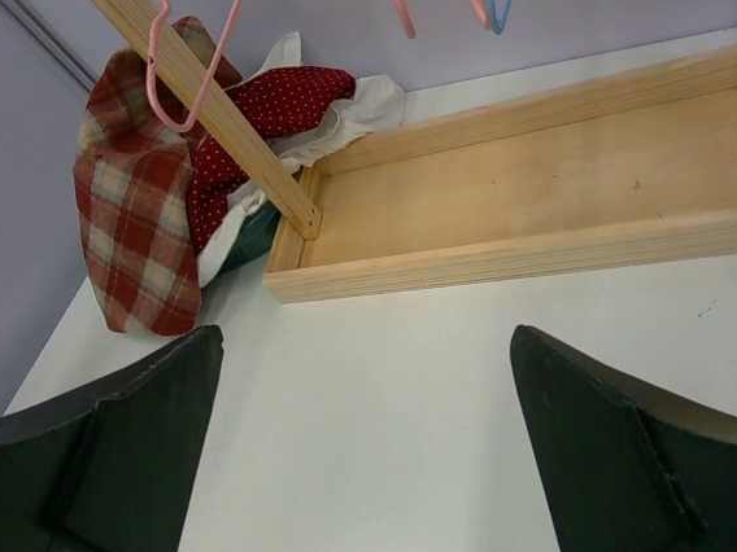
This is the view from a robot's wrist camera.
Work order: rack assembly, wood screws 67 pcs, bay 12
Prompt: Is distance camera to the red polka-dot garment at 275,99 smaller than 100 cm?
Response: Yes

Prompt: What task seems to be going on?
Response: It looks like a gripper is about to handle clothes or hangers around a wooden rack.

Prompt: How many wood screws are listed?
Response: 67 pcs

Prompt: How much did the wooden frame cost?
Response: I can't tell its price from the photo.

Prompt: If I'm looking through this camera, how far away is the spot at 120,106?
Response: 63.3 cm

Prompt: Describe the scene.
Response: Two dark gripper fingers reach over a white surface toward a light wooden frame with a slanted post. Fabrics in plaid, dotted and white are piled at the left, partly over a dark green container. Parts of pink and blue hangers or hooks show at the top.

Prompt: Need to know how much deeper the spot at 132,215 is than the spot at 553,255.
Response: 9.2 cm

